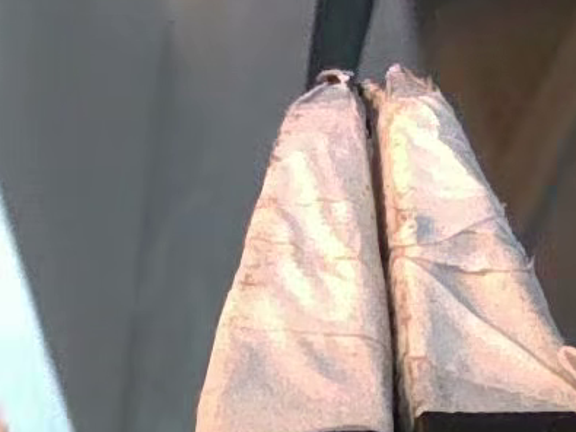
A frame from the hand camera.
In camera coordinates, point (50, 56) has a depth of 0.467 m.
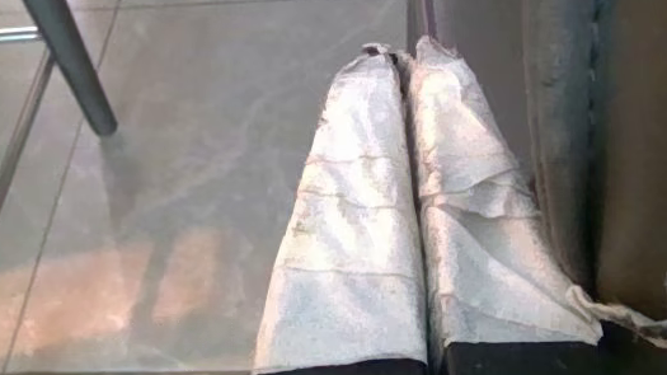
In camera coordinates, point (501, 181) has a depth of 0.103 m.
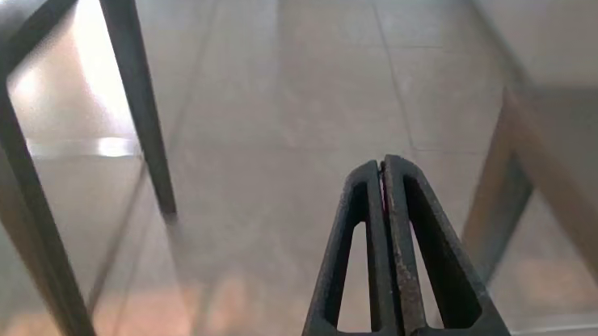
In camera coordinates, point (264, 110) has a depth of 1.448 m.
